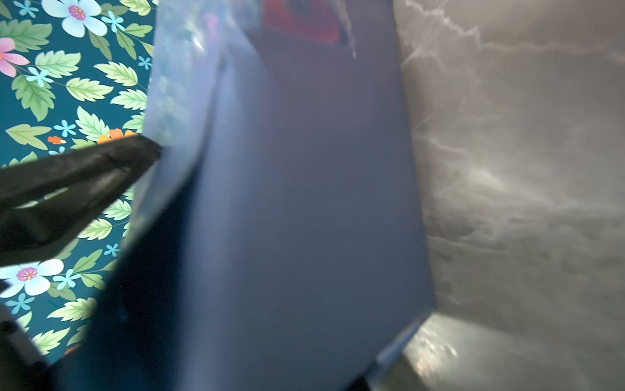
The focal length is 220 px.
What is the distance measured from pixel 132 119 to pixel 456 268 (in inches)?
28.31

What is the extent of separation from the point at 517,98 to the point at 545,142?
0.053 ft

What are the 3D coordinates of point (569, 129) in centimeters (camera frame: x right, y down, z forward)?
(6.8, -1.6, 6.1)

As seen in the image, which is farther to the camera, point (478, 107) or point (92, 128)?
point (92, 128)

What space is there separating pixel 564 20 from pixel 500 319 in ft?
0.285

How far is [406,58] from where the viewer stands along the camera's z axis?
0.098 metres

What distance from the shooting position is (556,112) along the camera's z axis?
0.208ft

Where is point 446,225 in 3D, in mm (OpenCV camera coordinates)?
(44, 13, 80)

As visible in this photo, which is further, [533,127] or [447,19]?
[447,19]

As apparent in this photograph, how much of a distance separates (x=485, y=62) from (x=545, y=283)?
0.228ft

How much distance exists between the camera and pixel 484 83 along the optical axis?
77mm

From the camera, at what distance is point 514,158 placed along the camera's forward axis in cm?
6.9

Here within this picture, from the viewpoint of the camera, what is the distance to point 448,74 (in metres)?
0.086

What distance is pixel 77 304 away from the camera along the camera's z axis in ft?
1.597

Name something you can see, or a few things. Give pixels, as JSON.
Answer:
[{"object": "paper", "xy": [305, 202]}]

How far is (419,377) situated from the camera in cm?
8.0

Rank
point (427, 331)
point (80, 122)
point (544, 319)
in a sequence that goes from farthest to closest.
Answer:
point (80, 122) > point (427, 331) > point (544, 319)

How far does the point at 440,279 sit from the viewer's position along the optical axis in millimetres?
79
